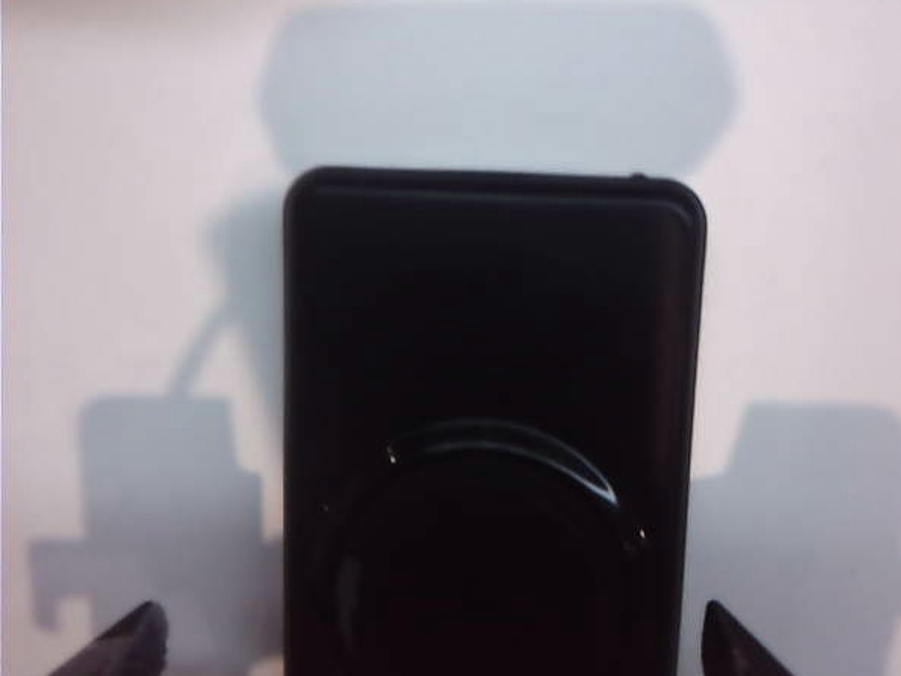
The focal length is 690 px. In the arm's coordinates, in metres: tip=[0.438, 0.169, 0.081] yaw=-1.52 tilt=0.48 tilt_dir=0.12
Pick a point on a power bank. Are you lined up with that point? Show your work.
Power bank: pixel (496, 433)
Where the gripper would land: (448, 551)
Offset right in the picture ≈ 0.008 m
Offset up in the picture ≈ 0.020 m
Picture right, in the arm's axes = (cos(yaw), sin(yaw)) = (cos(-1.52), sin(-1.52)) = (0.051, -0.999)
Picture up, in the arm's axes = (-sin(yaw), cos(yaw)) = (0.999, 0.051)
Move = offset right × picture right + offset up × picture up = 0.008 × (0.051, -0.999) + 0.020 × (0.999, 0.051) = (0.020, -0.007) m
Goal = tip + move = (0.438, 0.169) + (0.020, -0.007) = (0.458, 0.162) m
Length of the move = √(0.020² + (-0.007)²) = 0.021 m
Lined up (within 0.02 m)? 0.021 ≥ 0.02, so no
